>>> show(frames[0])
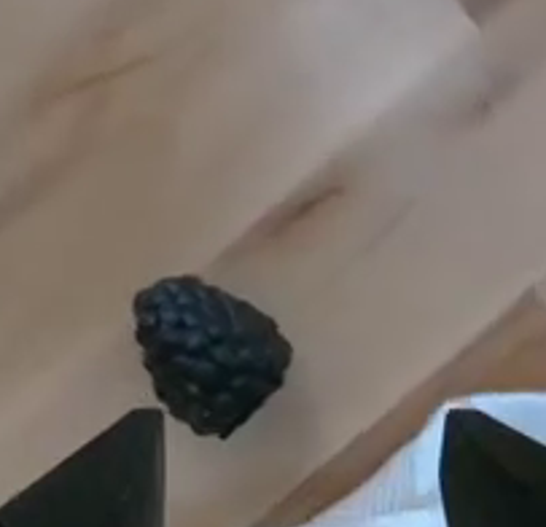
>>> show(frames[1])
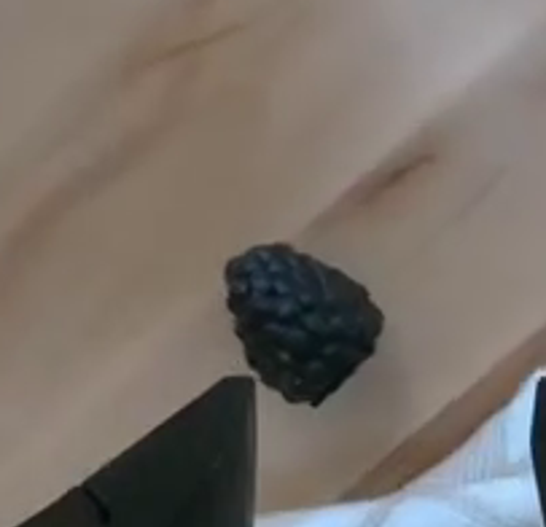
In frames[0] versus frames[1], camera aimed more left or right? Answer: Right.
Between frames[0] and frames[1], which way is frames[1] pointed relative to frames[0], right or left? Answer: Left.
